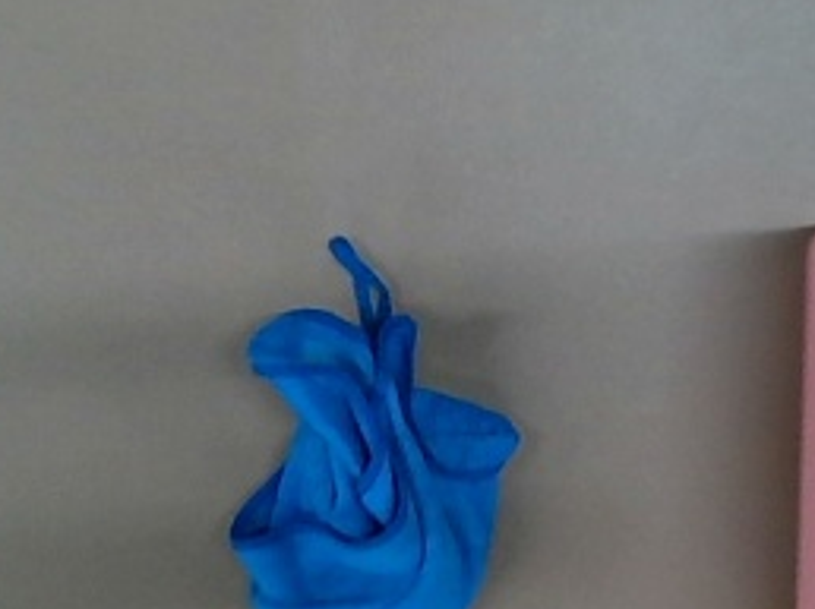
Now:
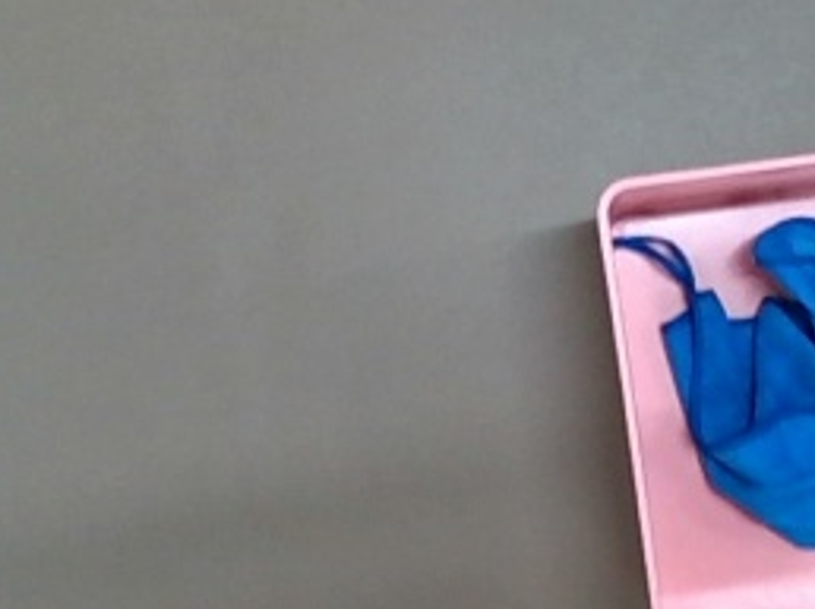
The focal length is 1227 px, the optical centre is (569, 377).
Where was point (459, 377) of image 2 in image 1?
[603, 397]
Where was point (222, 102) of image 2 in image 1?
[362, 20]
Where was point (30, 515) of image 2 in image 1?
[63, 489]
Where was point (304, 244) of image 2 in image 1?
[439, 210]
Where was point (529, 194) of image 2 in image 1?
[723, 187]
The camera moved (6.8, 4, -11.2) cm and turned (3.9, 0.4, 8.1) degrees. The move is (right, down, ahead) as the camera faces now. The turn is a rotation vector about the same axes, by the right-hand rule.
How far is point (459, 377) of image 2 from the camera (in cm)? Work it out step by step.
Same point in image 1: (603, 397)
Lens distortion: small
Without the rotation = (603, 397) rotated by (-3.9, -0.4, -8.1) degrees = (603, 476)
Disparity in x = 603 - 459 = 144 px
Pixels from centre = 603 - 569 = 34 px
Depth = (focal length × move right - pixels from centre × move ahead) / disparity = (1227 × 6.8 - 34 × (-11.2)) / 144 = (8343.6 - (-380.8)) / 144 = 8724.4 / 144 = 60.6 cm
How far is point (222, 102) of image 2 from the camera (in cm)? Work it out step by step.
Same point in image 1: (362, 20)
Lens distortion: small
Without the rotation = (362, 20) rotated by (-3.9, -0.4, -8.1) degrees = (315, 141)
Disparity in x = 315 - 222 = 93 px
Pixels from centre = 315 - 569 = -254 px
Depth = (focal length × move right - pixels from centre × move ahead) / disparity = (1227 × 6.8 - (-254) × (-11.2)) / 93 = (8343.6 - 2844.8) / 93 = 5498.8 / 93 = 59.1 cm
